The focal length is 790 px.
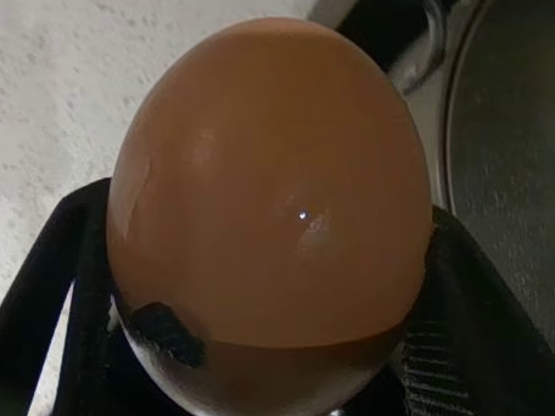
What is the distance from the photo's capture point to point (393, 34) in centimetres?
38.1

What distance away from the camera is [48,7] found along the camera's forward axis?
1.179 ft

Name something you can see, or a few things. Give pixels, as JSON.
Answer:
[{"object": "egg", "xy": [270, 166]}]

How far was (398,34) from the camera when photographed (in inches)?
15.01

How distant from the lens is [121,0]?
37.4cm

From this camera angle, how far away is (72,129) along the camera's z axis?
34.9 centimetres

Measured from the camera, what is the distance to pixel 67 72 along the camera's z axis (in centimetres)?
35.5

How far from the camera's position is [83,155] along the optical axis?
1.144 ft
